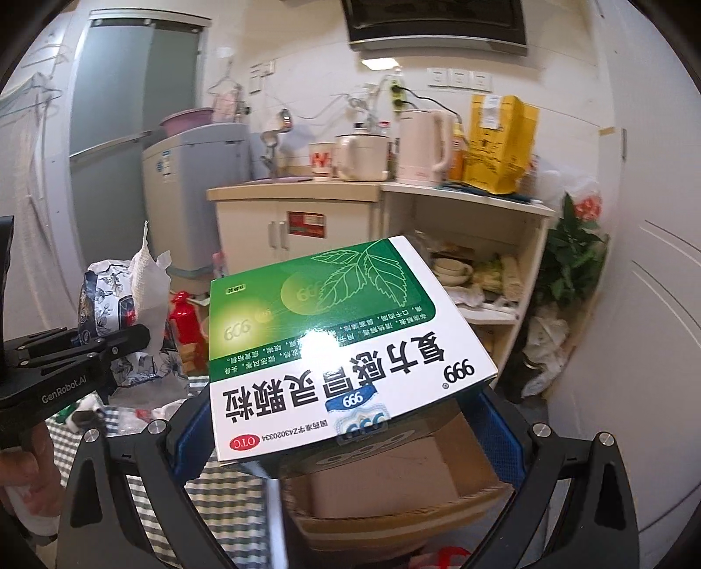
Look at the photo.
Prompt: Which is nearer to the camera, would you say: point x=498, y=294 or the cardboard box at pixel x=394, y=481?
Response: The cardboard box at pixel x=394, y=481.

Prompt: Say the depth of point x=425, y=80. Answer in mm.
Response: 808mm.

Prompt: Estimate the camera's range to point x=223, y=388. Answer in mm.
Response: 78mm.

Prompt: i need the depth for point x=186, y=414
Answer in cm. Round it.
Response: 7cm.

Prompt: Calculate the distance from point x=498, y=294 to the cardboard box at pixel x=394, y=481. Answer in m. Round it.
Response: 0.72m.

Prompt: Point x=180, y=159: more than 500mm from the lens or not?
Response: Yep.

